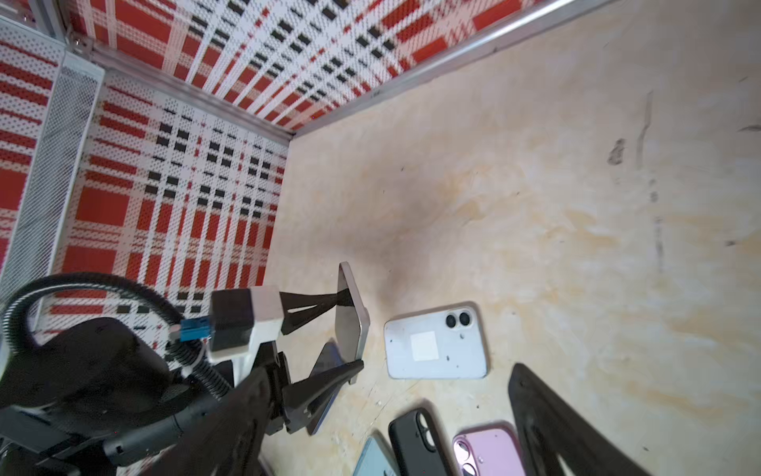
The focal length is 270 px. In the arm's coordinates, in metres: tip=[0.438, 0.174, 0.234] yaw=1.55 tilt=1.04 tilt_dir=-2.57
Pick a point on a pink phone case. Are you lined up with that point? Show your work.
Pink phone case: at (487, 453)
Spot straight below the gripper: (548, 349)
Error right in the picture ≈ -0.071 m
Error up in the picture ≈ -0.093 m
Picture right, in the arm's axes = (cos(yaw), sin(yaw)) = (cos(1.55), sin(1.55)) = (0.021, 1.000)
Picture up, in the arm's axes = (-sin(yaw), cos(yaw)) = (-1.000, 0.021)
Move = error right · picture right + error up · picture up = -0.071 · (0.021, 1.000) + (-0.093) · (-1.000, 0.021) = (0.092, -0.073) m
Target = tip + move = (0.438, 0.174) + (0.092, -0.073) = (0.530, 0.101) m
Length of the move = √(0.092² + (-0.073)²) = 0.117 m
Lined up (within 0.02 m)? 0.117 ≥ 0.02, so no
